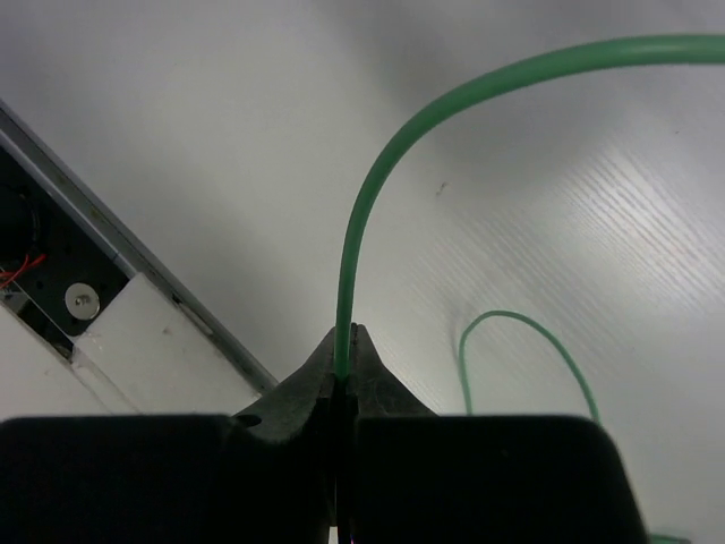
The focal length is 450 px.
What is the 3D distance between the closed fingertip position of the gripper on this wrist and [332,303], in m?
0.184

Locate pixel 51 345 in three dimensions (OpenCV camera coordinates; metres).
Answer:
(-0.266, 0.059, 0.377)

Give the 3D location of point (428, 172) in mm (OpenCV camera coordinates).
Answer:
(44, -71, 308)

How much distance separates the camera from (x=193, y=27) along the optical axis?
1.031 feet

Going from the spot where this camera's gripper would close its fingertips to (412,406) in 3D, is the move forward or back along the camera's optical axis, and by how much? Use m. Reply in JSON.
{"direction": "back", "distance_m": 0.068}

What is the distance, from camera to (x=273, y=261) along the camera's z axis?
334 mm

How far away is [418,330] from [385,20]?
0.699 feet

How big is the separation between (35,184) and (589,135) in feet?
1.338

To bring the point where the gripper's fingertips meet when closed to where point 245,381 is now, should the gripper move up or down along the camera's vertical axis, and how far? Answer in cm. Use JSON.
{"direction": "down", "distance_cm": 6.3}

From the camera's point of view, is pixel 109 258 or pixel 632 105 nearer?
pixel 632 105

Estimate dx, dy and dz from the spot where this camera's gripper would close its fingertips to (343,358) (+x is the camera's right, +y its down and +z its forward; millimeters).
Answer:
(0, 1, -41)

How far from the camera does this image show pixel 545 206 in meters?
0.301

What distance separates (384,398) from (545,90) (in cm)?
27.5

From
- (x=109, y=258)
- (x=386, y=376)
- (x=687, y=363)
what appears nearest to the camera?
(x=386, y=376)

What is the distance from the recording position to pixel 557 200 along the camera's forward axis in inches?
11.77

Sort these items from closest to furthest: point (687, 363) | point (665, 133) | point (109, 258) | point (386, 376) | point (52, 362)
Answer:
point (386, 376) < point (665, 133) < point (687, 363) < point (109, 258) < point (52, 362)

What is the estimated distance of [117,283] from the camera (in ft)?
1.150

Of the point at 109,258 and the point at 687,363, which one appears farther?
the point at 109,258

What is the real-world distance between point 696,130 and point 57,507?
0.358 metres

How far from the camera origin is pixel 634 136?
0.286m

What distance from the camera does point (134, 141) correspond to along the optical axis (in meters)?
0.334

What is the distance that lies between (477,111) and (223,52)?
0.182 meters

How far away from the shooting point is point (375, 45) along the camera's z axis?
0.983 feet

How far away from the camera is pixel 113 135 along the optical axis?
336 mm

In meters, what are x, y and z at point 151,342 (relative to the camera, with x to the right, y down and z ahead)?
(-0.170, 0.054, 0.354)

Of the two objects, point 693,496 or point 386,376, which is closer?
point 386,376

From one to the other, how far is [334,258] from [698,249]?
0.244 m
